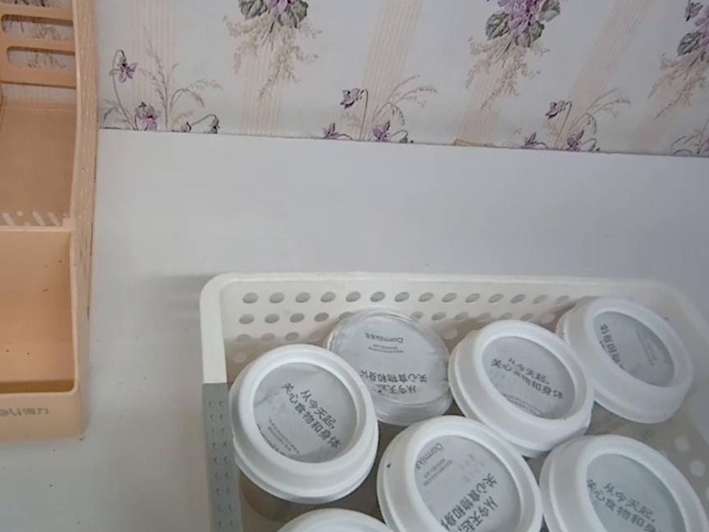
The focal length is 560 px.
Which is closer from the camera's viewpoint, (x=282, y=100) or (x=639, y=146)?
(x=282, y=100)

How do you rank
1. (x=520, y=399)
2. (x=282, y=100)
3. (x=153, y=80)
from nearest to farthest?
(x=520, y=399), (x=153, y=80), (x=282, y=100)

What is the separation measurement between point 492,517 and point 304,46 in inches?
16.41

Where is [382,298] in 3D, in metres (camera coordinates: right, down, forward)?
(0.013, 0.019, 0.325)

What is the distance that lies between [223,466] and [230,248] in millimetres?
227

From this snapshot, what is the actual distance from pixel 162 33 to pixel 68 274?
0.919 ft

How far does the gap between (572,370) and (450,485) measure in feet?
0.348

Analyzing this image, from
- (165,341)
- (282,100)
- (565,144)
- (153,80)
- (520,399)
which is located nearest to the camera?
(520,399)

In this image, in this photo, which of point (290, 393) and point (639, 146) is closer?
point (290, 393)

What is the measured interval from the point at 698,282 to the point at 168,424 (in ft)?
1.556

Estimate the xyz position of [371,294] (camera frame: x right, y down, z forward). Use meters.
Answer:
(0.007, 0.016, 0.320)

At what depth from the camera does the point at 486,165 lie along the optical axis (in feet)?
1.954

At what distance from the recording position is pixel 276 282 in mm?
295

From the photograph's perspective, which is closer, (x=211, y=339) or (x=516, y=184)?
(x=211, y=339)

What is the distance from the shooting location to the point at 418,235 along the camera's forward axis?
490mm

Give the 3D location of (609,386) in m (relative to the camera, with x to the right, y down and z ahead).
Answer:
(0.131, 0.062, 0.321)

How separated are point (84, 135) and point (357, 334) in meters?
0.208

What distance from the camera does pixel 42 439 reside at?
27.5 centimetres

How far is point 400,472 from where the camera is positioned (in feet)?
0.786

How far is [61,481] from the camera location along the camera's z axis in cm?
26.4

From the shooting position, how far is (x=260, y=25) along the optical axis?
503mm

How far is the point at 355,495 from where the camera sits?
0.258 meters

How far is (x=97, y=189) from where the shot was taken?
0.420 m
